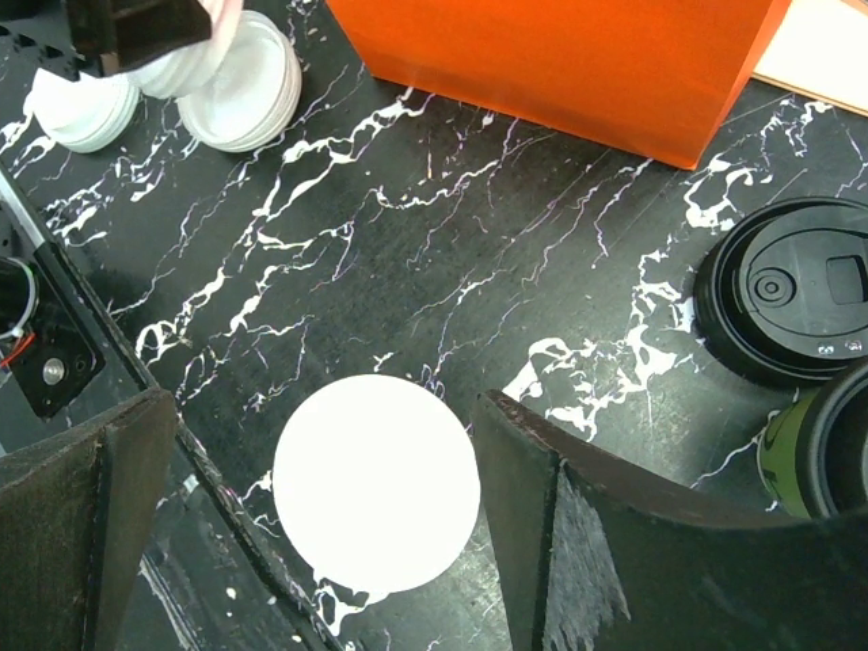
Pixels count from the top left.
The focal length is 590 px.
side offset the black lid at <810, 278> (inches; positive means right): 8.5
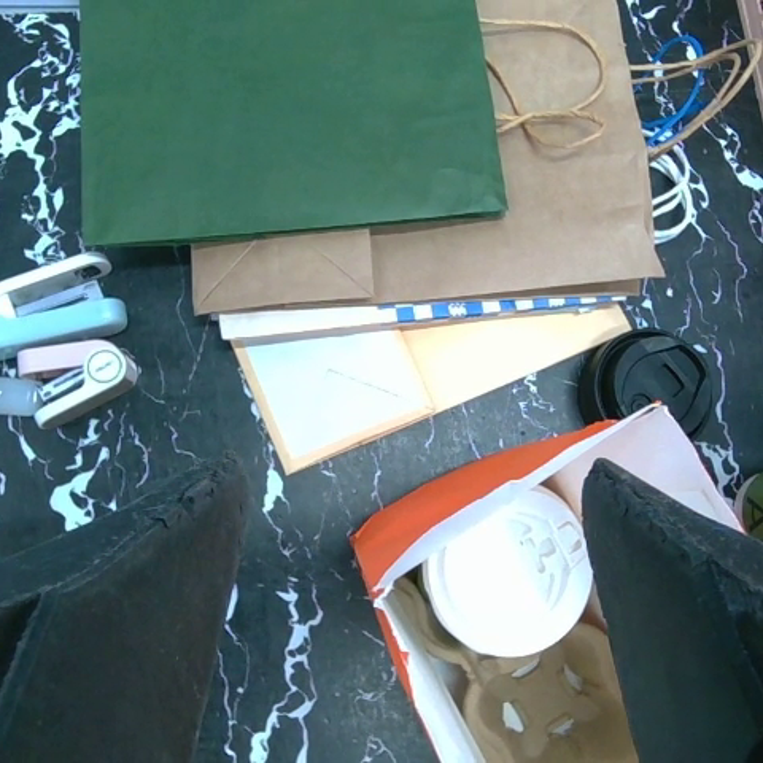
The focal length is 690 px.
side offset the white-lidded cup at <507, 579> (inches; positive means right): 1.7
